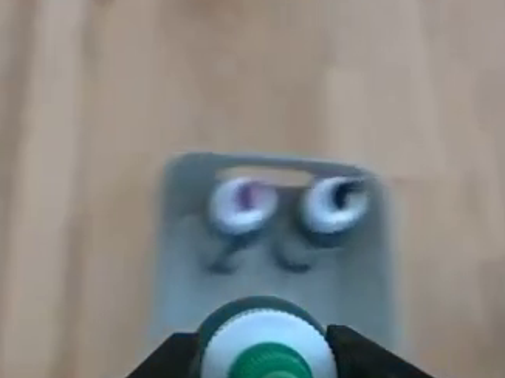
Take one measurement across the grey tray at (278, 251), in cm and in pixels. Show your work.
Physical span ≈ 15.4 cm
Opposite edges: (159, 250), (391, 252)
Apparent span = √((391 - 159)² + (252 - 250)²) = 232 px
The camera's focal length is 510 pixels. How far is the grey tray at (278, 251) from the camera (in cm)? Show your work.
Depth = focal length × physical span / apparent span = 510 × 15.4 / 232 = 33.9 cm
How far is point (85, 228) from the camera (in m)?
0.357
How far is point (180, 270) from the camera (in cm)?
35.1
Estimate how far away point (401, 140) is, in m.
0.402
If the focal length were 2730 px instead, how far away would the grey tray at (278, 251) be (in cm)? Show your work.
Depth = focal length × physical span / apparent span = 2730 × 15.4 / 232 = 181.2 cm
